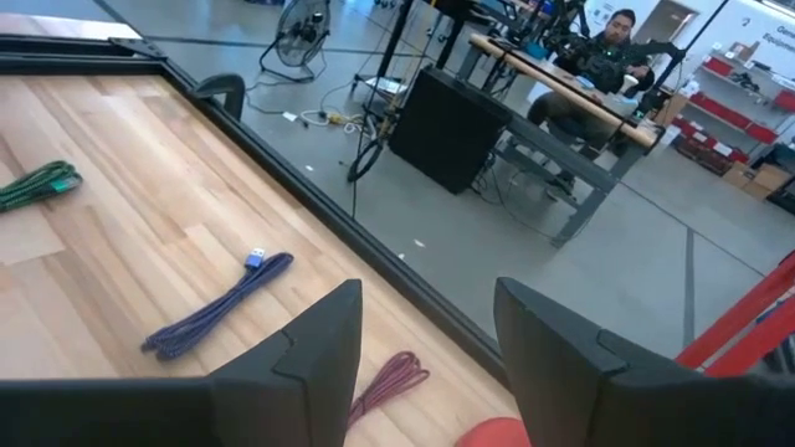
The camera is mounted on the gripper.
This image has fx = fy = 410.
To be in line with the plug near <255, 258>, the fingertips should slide 15.8 centimetres to the left.
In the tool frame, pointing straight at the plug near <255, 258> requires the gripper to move down.
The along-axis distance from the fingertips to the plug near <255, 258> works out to 29.3 centimetres.
